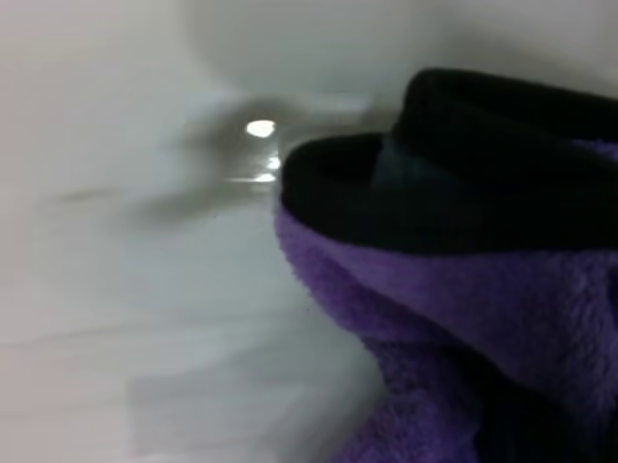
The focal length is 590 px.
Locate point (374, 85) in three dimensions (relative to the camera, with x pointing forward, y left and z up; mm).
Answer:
(122, -15, 31)

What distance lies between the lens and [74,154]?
122 millimetres

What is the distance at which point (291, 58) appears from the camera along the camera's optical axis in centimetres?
11.9

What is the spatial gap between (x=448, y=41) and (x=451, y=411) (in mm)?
73

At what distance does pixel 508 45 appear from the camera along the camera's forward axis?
122 mm

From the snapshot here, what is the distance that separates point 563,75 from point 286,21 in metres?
0.059

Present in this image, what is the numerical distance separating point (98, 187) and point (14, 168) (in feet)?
0.055

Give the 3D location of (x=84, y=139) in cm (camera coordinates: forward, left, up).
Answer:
(12.1, 4.5, 2.0)

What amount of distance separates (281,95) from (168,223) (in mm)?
36

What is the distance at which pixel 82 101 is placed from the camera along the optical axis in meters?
0.119

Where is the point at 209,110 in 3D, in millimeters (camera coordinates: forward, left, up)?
(121, 19, 26)

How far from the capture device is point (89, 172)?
0.403 ft

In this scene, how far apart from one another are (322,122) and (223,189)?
25mm

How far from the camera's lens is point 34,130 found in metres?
0.120

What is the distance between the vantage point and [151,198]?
12.5 cm

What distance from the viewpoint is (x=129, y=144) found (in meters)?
0.122

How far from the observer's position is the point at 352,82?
12.1 centimetres
